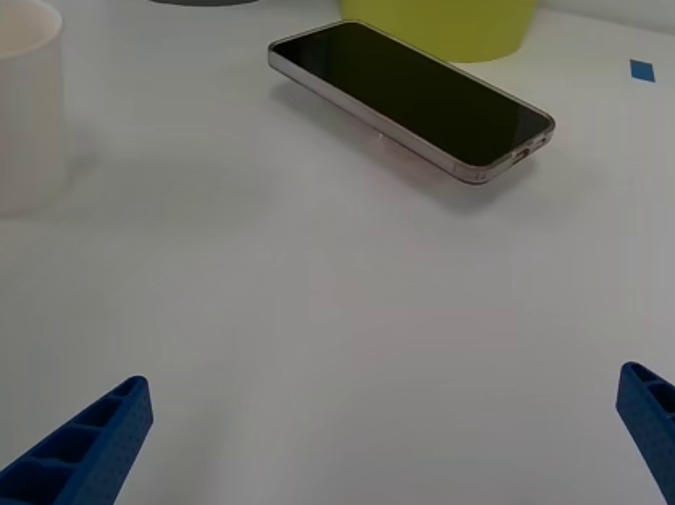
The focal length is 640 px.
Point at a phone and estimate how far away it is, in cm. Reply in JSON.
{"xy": [469, 129], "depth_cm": 33.1}
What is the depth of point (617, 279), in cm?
31.2
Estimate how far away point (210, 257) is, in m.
0.288
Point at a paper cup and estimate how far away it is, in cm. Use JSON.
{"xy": [33, 158], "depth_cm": 29.2}
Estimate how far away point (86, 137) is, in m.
0.349
